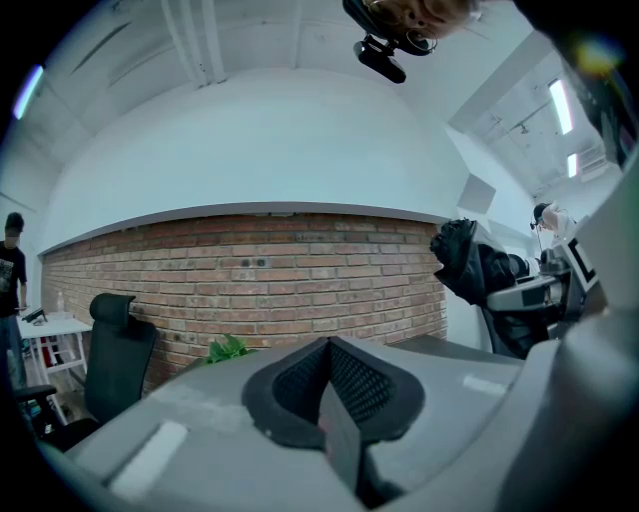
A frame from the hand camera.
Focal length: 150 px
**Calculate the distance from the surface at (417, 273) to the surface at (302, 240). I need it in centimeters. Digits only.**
65.3

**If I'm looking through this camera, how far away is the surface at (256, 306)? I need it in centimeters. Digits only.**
60.0

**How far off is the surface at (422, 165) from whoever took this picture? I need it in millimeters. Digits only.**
752

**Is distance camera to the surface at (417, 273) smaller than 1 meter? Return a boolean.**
True

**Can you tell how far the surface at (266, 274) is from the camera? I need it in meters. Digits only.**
0.634

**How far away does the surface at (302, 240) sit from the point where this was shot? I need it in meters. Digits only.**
0.688

